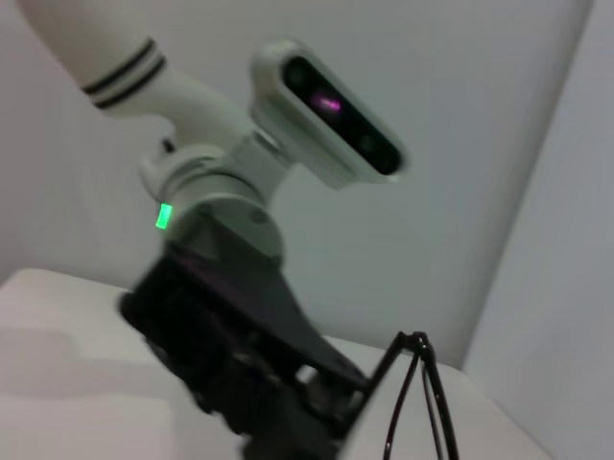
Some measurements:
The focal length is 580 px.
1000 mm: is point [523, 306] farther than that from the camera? no
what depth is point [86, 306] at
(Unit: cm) That's 60.9 cm.
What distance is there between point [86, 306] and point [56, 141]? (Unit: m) The distance is about 0.174 m.
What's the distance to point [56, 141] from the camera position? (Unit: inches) Maybe 23.9 in.
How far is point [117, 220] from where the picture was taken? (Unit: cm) 64.7 cm, roughly.
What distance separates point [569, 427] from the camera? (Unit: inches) That's 22.6 in.
